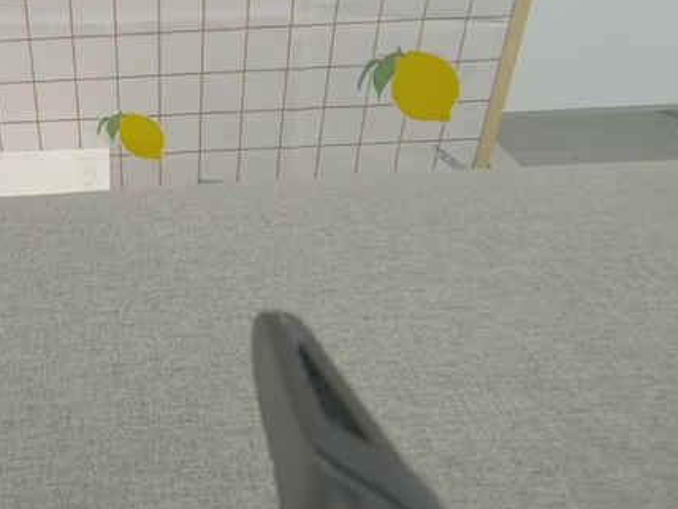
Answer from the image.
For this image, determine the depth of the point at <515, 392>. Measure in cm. It's 31.9 centimeters away.
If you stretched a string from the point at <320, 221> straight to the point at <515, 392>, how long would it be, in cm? About 14.1 centimeters, straight-line.
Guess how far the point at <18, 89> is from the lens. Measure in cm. 84.8 centimeters, roughly.
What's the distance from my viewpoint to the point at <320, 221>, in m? Roughly 0.419 meters from the viewpoint.
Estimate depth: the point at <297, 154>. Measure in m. Around 1.002 meters.
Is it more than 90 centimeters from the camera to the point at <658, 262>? No
